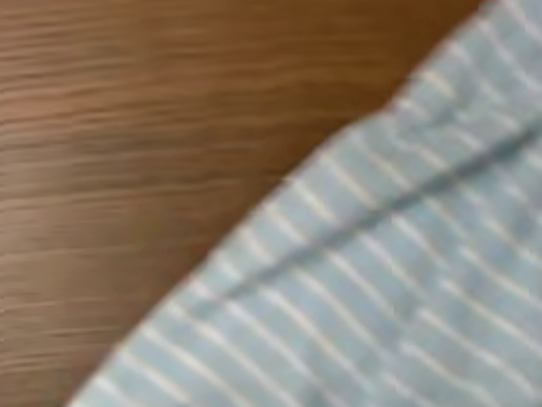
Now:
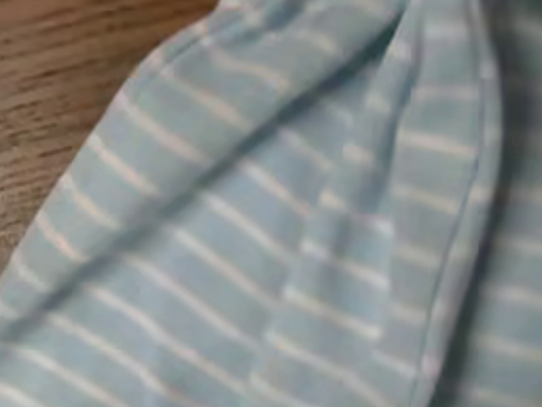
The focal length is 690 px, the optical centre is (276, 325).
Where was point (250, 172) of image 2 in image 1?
[400, 225]
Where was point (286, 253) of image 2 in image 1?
[420, 289]
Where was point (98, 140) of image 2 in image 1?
[298, 179]
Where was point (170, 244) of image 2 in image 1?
[329, 267]
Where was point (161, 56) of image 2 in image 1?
[354, 130]
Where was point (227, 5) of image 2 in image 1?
[400, 104]
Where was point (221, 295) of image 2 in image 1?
[359, 308]
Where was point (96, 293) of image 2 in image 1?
[265, 293]
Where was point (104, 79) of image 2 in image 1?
[300, 141]
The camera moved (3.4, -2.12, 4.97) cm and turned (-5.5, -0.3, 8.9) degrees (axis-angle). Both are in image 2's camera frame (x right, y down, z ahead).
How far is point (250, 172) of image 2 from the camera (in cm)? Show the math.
Same point in image 1: (400, 225)
Lens distortion: small
With the camera's turn undone = (400, 225) rotated by (5.5, 0.3, -8.9) degrees = (384, 138)
Disparity in x = 384 - 250 = 134 px
Pixels from centre = 384 - 276 = 108 px
Depth = (focal length · move right - pixels from centre · move ahead) / disparity = (690 · 3.4 - 108 · 4.97) / 134 = (2346 - 536.76) / 134 = 1809.24 / 134 = 13.5 cm
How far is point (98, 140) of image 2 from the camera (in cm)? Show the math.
Same point in image 1: (298, 179)
Lens distortion: small
With the camera's turn undone = (298, 179) rotated by (5.5, 0.3, -8.9) degrees = (274, 106)
Disparity in x = 274 - 98 = 176 px
Pixels from centre = 274 - 276 = -2 px
Depth = (focal length · move right - pixels from centre · move ahead) / disparity = (690 · 3.4 - (-2) · 4.97) / 176 = (2346 - (-9.94)) / 176 = 2355.94 / 176 = 13.4 cm
